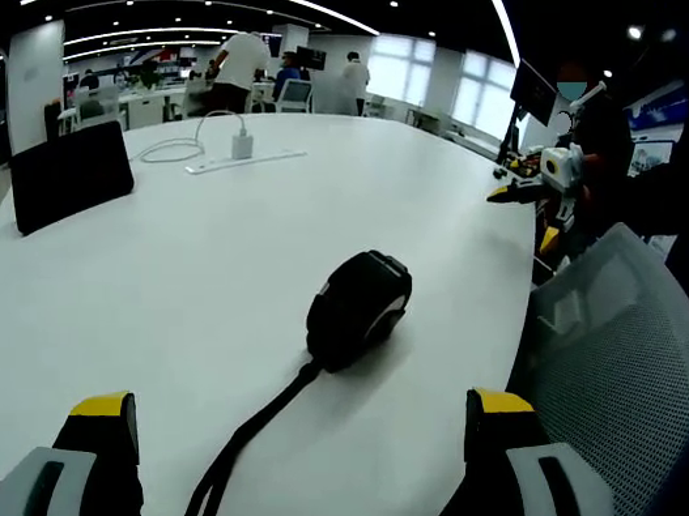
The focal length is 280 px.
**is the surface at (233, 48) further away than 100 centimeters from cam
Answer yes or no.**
yes

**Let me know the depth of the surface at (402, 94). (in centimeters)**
About 525.3 centimeters.

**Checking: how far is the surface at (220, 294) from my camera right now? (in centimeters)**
Somewhere near 24.4 centimeters.

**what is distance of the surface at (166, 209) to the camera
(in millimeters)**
That's 337 millimeters.

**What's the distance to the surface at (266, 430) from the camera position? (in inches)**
Looks like 6.2 inches.

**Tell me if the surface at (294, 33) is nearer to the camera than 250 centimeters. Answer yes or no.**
no

